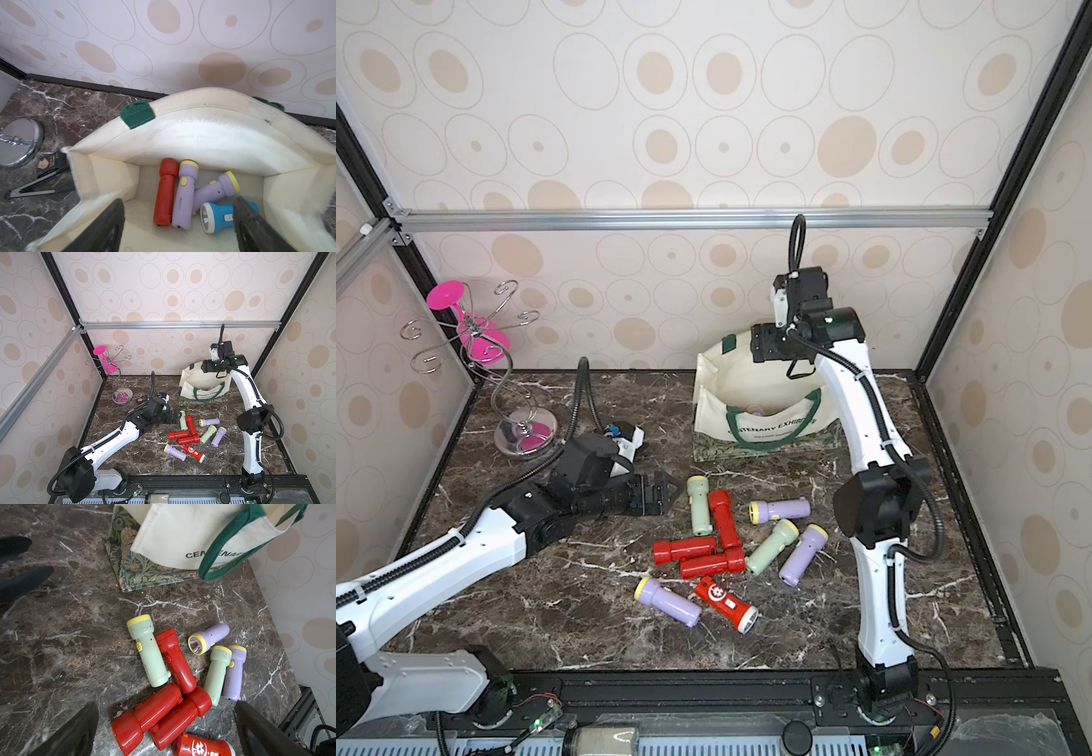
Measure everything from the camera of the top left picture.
Laterally, the tote bag seen at [194, 135] lies away from the gripper tips by 0.03 m to the right.
